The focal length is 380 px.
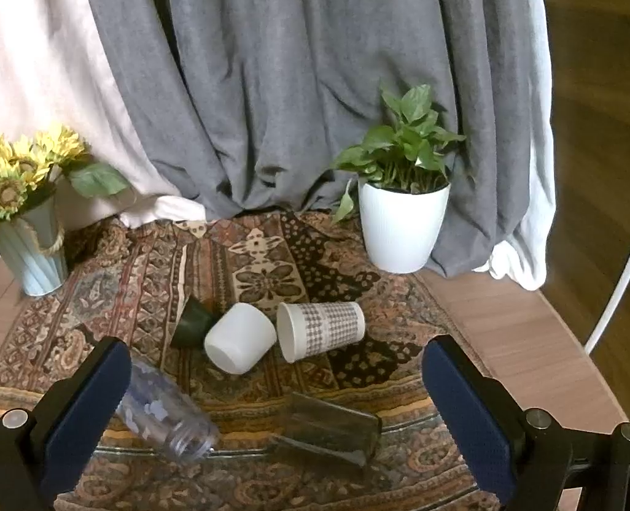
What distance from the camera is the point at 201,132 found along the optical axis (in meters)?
0.55

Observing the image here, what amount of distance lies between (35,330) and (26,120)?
361 millimetres

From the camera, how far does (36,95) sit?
464 millimetres

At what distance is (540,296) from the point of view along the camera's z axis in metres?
0.54

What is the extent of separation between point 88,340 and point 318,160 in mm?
445

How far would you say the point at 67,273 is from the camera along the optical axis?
574 millimetres

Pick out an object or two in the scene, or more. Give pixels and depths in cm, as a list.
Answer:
- rug (393, 383): 42.0 cm
- white cup (239, 344): 40.3 cm

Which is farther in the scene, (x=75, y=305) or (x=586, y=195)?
(x=75, y=305)

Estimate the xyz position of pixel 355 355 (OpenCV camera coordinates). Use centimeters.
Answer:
(5.1, 12.4, 45.7)

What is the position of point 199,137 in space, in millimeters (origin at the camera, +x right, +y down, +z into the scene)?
(-178, -185, 552)

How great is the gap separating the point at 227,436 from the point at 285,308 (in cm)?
15.9

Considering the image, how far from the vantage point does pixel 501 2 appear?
363 mm

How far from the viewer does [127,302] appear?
1.722 ft

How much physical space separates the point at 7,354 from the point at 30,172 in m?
0.27

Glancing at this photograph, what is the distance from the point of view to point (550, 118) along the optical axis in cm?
45.3

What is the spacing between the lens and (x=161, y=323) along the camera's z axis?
49.4 centimetres

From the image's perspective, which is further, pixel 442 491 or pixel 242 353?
pixel 242 353

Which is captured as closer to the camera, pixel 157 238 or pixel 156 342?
pixel 156 342
